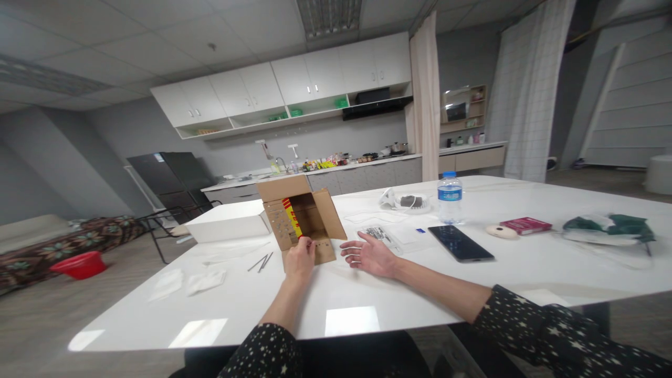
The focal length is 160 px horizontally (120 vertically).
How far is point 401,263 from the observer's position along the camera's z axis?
0.345 m

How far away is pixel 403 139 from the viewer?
2537 millimetres

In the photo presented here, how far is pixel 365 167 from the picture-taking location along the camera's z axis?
229.1cm

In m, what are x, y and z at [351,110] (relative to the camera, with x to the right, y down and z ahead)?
(0.211, -1.418, 2.180)

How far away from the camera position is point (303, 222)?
0.663 meters

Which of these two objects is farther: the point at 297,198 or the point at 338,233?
the point at 297,198

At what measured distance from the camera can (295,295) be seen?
0.326 metres

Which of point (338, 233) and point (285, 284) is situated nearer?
point (285, 284)

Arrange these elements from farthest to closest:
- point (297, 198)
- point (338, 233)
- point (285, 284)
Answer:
1. point (297, 198)
2. point (338, 233)
3. point (285, 284)

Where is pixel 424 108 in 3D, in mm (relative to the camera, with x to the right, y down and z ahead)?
(1038, -1296, 1936)

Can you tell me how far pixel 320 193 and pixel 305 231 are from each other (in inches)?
10.68

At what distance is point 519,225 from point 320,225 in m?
0.599

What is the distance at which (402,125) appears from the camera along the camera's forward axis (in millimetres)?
2523

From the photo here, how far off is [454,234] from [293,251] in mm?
536

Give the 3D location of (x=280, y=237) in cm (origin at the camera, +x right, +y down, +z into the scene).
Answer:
(-16.6, 18.4, 49.9)

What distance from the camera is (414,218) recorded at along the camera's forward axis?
0.631 meters

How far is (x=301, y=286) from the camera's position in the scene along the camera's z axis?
352mm

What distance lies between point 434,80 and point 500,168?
6.946 ft

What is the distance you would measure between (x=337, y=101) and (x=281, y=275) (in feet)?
8.585

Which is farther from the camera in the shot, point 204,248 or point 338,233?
point 204,248

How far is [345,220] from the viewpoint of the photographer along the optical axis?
733 millimetres

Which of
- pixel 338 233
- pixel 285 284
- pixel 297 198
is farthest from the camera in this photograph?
pixel 297 198

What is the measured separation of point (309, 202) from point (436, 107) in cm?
208.1
